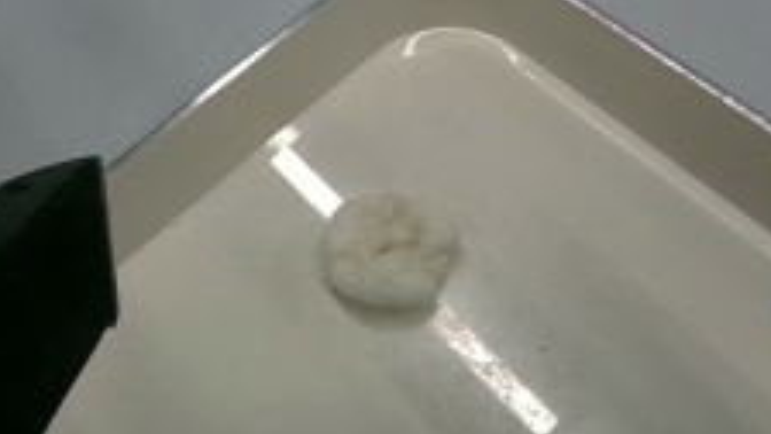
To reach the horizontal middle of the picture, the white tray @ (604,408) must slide left.
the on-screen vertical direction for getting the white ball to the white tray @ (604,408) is down
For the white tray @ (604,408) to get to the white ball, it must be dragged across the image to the left.
